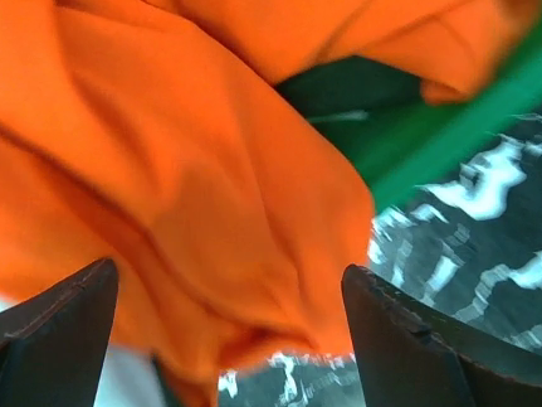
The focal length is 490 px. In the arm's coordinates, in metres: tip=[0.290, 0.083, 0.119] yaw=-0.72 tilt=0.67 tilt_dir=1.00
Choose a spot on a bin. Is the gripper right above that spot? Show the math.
Bin: pixel (486, 98)
Spot straight below the gripper: (231, 274)
Gap right in the image: about 0.083 m
Gap up in the image: about 0.056 m
Image right, in the arm's axes = (cos(yaw), sin(yaw)) = (cos(-0.72), sin(-0.72)) = (0.752, -0.659)
Image up, in the arm's axes = (-sin(yaw), cos(yaw)) = (0.659, 0.752)
Move = gap right * image right + gap up * image up = 0.083 * (0.752, -0.659) + 0.056 * (0.659, 0.752) = (0.099, -0.013) m
Target = tip + move = (0.290, 0.083) + (0.099, -0.013) = (0.389, 0.070) m
Length of the move = sqrt(0.099^2 + (-0.013)^2) = 0.100 m
Lined up (within 0.02 m)? 0.100 >= 0.02, so no
